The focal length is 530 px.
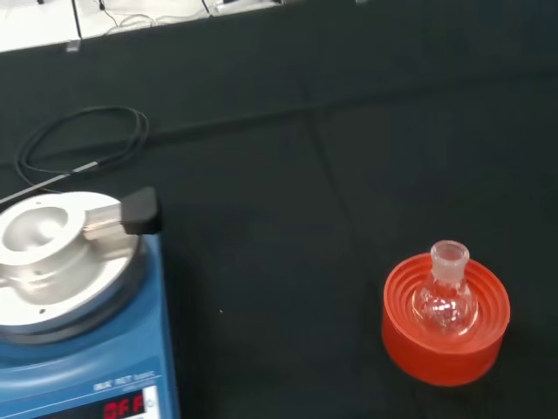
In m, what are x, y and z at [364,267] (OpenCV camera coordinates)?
(0.080, 0.055, 0.511)

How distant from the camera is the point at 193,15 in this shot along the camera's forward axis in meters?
2.70

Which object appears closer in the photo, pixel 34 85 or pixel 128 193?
pixel 128 193

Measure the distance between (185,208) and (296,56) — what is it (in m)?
0.34

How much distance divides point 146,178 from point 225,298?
0.702 feet

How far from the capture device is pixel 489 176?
23.01 inches

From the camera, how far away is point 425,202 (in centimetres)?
56.6

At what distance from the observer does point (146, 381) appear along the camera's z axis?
1.251ft

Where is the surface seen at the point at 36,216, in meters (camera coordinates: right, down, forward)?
(-0.197, 0.005, 0.432)

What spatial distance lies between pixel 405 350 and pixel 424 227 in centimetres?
16.5

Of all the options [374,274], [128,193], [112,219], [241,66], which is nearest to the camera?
[112,219]

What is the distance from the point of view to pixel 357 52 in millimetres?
802

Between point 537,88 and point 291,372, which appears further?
point 537,88

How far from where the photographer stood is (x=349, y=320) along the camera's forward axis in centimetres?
47.0

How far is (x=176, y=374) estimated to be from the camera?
450 mm

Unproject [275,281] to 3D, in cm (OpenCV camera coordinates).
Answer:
(-0.5, 6.8, 50.9)

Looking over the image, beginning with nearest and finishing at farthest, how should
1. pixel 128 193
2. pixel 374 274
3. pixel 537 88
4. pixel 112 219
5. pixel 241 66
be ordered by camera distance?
pixel 112 219, pixel 374 274, pixel 128 193, pixel 537 88, pixel 241 66

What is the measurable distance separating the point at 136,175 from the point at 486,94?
0.46m

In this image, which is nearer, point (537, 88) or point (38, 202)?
point (38, 202)

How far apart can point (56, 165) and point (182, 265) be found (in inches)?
10.06

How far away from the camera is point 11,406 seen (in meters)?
0.37

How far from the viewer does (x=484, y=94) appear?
2.281 ft

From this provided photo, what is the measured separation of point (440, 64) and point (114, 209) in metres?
0.53
